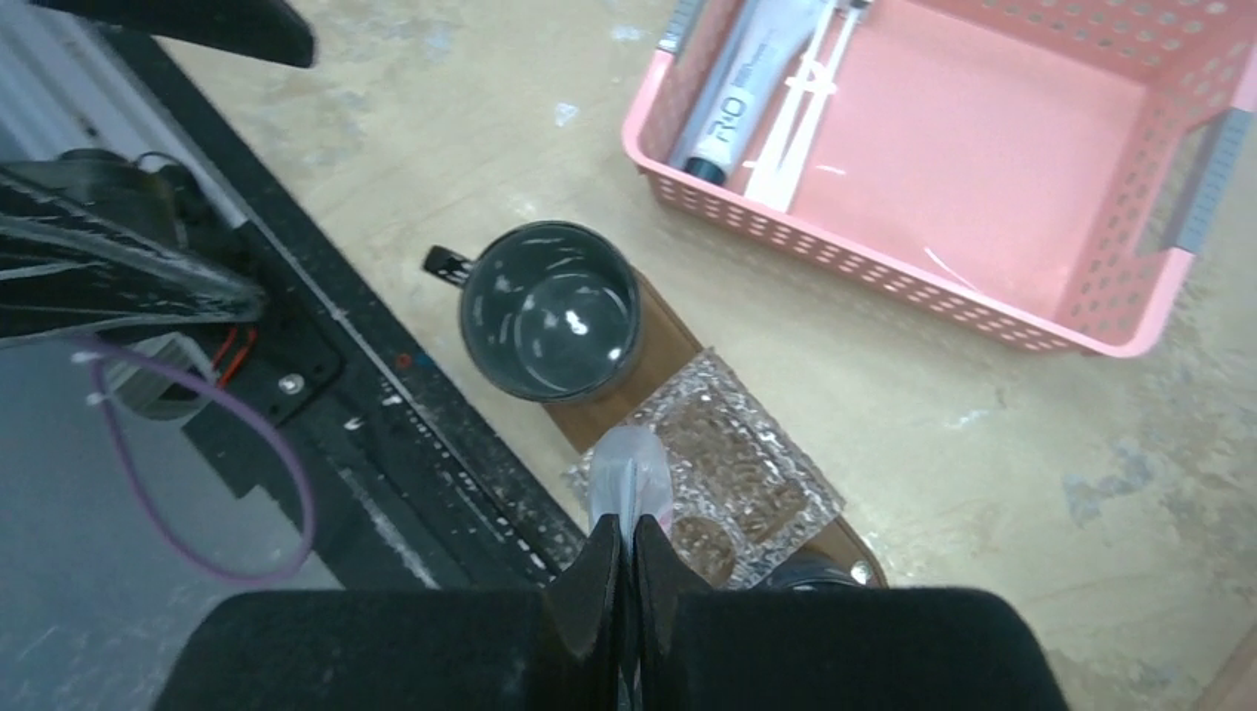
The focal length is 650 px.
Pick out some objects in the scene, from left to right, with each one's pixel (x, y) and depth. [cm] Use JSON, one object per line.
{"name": "dark gray mug", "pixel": [550, 311], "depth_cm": 39.8}
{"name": "brown tray", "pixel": [669, 344], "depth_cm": 39.7}
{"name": "pink plastic basket", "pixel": [1032, 175], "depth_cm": 41.2}

